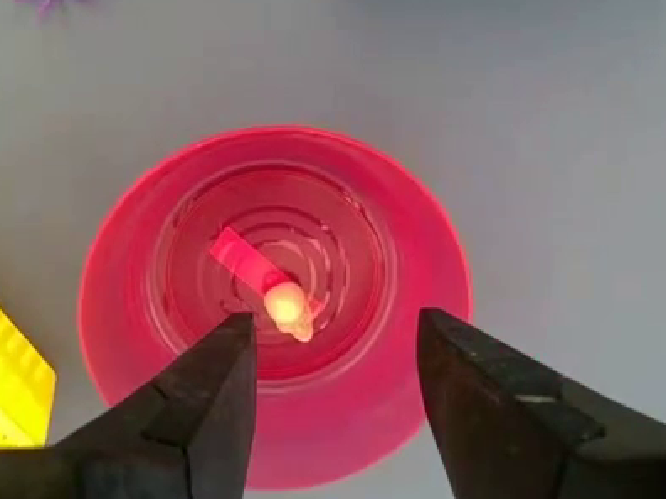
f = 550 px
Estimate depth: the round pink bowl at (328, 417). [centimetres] 20.1
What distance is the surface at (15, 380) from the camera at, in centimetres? 16.7
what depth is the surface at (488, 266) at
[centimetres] 21.6
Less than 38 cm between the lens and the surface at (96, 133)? Yes
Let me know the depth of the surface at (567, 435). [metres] 0.063
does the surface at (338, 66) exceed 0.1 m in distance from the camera Yes
